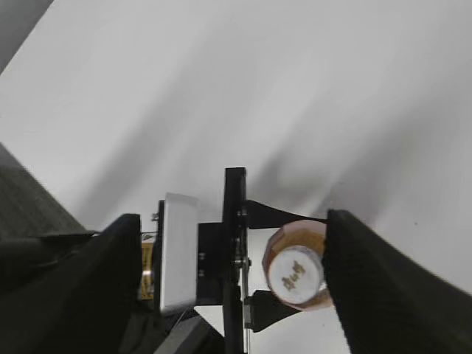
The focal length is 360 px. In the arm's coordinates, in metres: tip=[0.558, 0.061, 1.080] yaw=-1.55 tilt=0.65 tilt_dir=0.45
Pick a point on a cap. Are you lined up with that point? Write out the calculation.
Cap: at (296, 273)
Going straight down, the gripper lands at: (291, 229)
Gap right in the picture ≈ 0.009 m
Gap up in the picture ≈ -0.023 m
Picture right, in the arm's axes = (cos(yaw), sin(yaw)) = (cos(-1.55), sin(-1.55)) = (0.021, -1.000)
Picture up, in the arm's axes = (-sin(yaw), cos(yaw)) = (1.000, 0.021)
Move = gap right · picture right + gap up · picture up = 0.009 · (0.021, -1.000) + (-0.023) · (1.000, 0.021) = (-0.023, -0.009) m
Goal = tip + move = (0.558, 0.061) + (-0.023, -0.009) = (0.535, 0.052) m
Length of the move = √((-0.023)² + (-0.009)²) = 0.025 m
Lined up (within 0.02 m)? 0.025 ≥ 0.02, so no
